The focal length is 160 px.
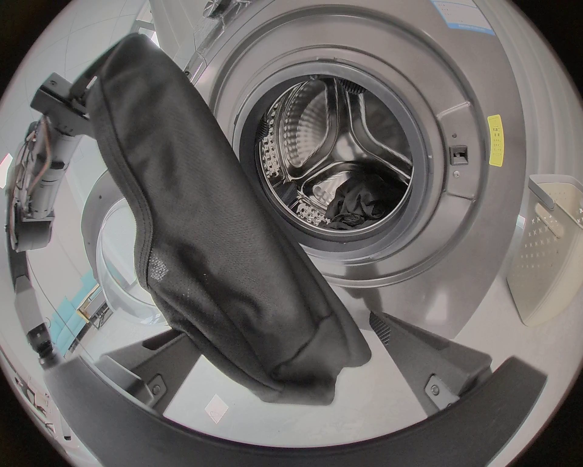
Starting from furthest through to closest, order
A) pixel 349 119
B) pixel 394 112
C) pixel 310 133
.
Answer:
pixel 310 133 > pixel 349 119 > pixel 394 112

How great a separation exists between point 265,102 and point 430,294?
417mm

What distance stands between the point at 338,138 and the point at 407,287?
0.405m

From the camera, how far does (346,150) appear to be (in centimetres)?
41.0

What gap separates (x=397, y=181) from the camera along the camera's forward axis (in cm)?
37.7

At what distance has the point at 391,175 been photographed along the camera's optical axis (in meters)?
0.382

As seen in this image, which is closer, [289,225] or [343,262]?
[343,262]

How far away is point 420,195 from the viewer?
153 millimetres

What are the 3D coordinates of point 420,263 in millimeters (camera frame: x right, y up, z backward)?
(198, -47, -199)

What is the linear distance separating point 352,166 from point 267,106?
0.311 metres

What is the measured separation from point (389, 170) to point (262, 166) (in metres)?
0.340

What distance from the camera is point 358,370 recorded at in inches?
12.37

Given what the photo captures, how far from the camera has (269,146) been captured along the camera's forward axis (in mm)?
479

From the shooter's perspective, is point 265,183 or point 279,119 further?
point 279,119

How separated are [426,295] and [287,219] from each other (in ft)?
1.081

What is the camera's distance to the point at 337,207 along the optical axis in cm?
41.4

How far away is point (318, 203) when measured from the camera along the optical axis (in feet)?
1.864

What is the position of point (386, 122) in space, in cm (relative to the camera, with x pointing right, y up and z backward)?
(24.2, 28.1, -31.5)

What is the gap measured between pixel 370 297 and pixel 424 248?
0.161 metres

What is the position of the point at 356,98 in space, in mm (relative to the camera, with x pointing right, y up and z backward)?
(166, 344, -311)

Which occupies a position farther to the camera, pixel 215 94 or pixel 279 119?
pixel 279 119

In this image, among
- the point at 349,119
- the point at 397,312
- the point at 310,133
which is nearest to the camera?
the point at 397,312

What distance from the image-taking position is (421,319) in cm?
25.5
